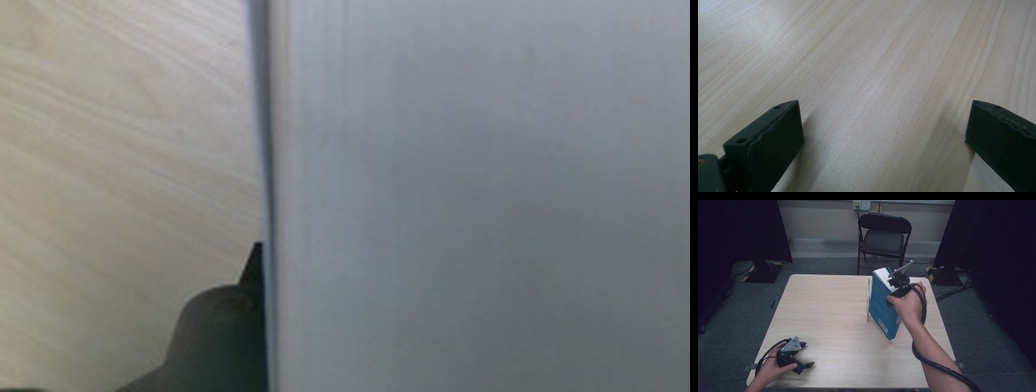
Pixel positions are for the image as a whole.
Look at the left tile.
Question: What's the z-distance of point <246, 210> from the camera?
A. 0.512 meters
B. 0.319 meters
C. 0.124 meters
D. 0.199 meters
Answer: B

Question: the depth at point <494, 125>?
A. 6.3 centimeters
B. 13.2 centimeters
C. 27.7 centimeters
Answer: A

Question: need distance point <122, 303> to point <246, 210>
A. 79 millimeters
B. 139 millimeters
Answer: A

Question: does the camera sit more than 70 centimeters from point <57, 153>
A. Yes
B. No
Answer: B

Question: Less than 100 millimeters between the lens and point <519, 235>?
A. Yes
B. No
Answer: A

